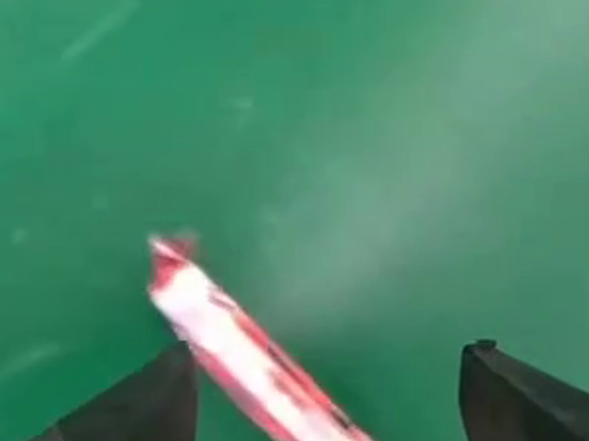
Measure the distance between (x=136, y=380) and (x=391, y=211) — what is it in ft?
0.254

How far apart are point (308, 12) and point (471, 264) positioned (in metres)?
0.069

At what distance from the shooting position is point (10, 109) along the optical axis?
136 millimetres

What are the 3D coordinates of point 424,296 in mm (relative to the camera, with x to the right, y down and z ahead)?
(29, 18, 146)

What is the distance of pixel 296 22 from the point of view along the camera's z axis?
14.8 cm

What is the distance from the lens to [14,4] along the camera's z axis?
0.453 ft

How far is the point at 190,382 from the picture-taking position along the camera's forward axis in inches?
3.72

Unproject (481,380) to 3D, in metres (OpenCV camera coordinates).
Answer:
(0.028, 0.024, 0.096)

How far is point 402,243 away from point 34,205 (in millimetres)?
81

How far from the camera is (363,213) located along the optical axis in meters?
0.146

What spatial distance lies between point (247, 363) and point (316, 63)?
2.71 inches

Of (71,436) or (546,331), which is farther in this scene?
(546,331)

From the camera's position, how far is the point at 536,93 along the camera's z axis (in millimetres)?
156

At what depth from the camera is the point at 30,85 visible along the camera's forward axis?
13.7 centimetres

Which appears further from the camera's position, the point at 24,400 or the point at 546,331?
the point at 546,331

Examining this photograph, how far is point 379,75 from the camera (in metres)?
0.150

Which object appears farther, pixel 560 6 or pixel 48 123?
pixel 560 6

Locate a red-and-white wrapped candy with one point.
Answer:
(278, 378)
